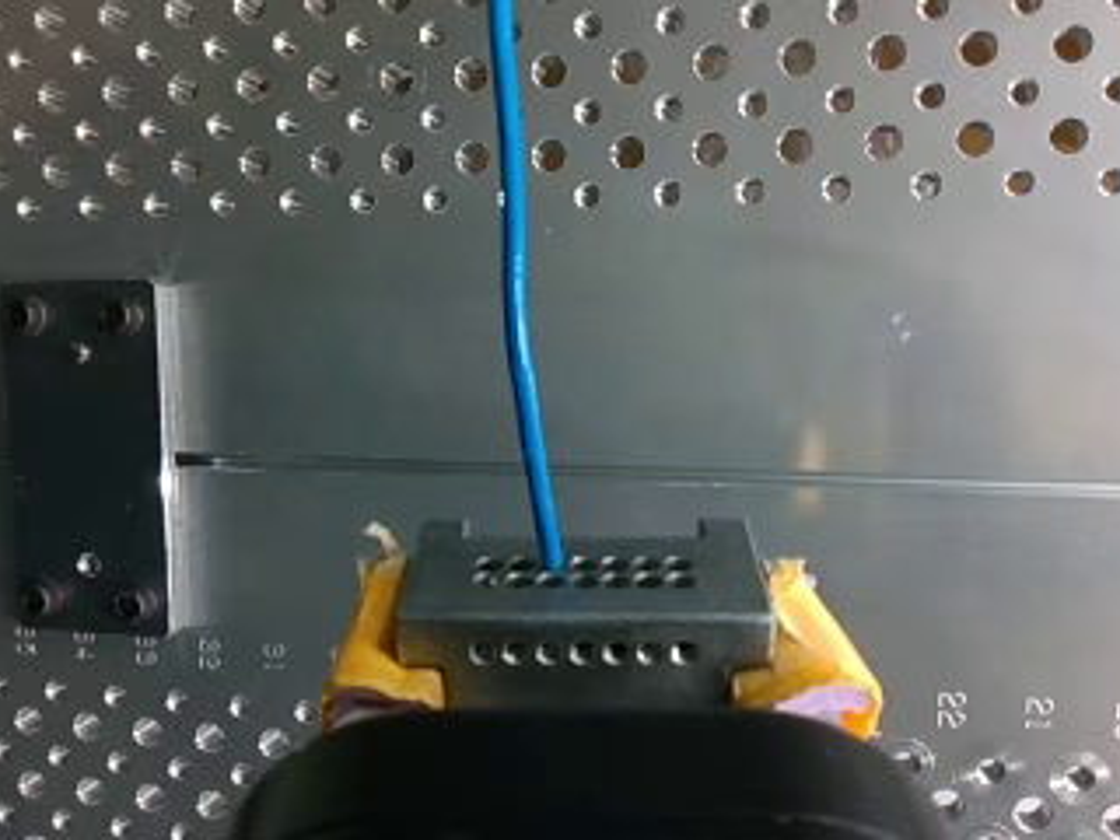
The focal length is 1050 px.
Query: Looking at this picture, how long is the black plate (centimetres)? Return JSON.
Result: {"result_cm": 9.8}
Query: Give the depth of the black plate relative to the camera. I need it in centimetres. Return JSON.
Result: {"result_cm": 29.7}
